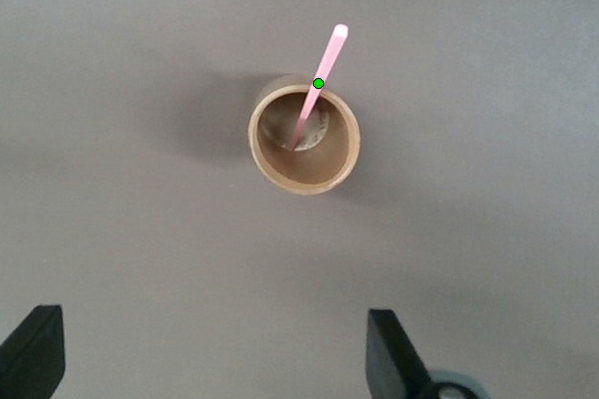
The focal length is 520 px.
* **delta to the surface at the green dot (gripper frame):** right: 5.5 cm; up: 7.1 cm; forward: 19.1 cm
